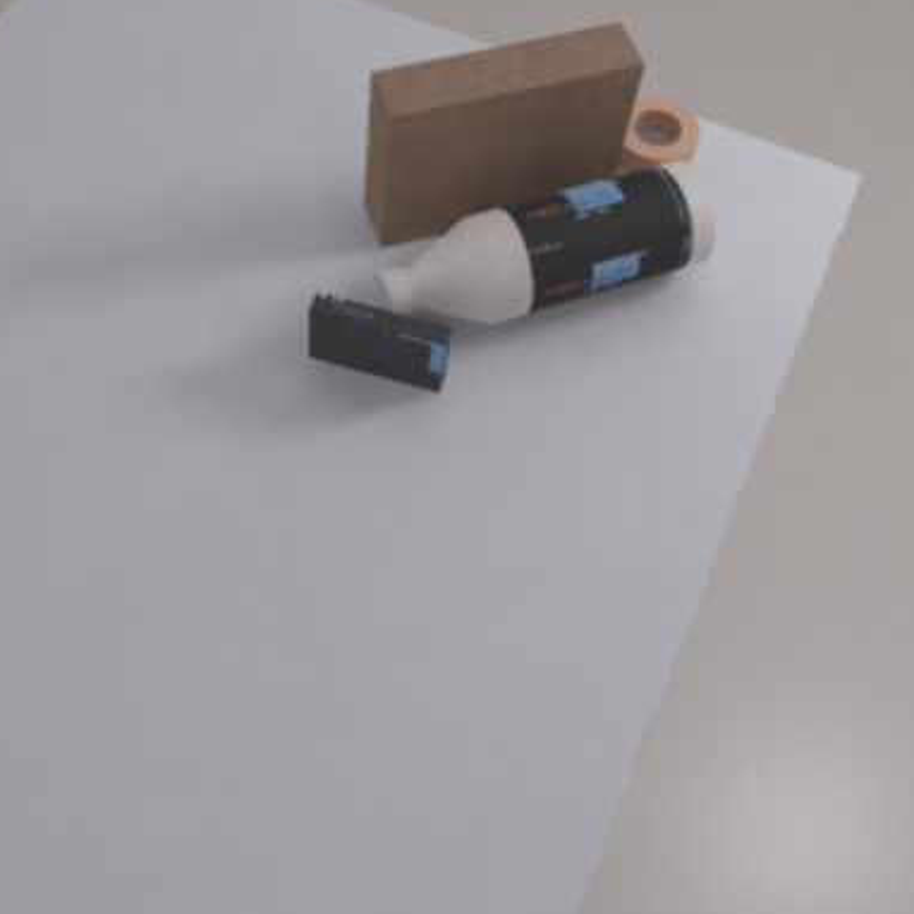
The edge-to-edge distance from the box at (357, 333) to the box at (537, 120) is 0.08 metres.
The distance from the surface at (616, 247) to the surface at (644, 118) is 0.15 metres.
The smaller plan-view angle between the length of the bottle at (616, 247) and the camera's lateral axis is 23 degrees.
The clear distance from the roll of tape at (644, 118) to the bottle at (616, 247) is 0.03 metres.
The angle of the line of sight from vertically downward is 32 degrees.
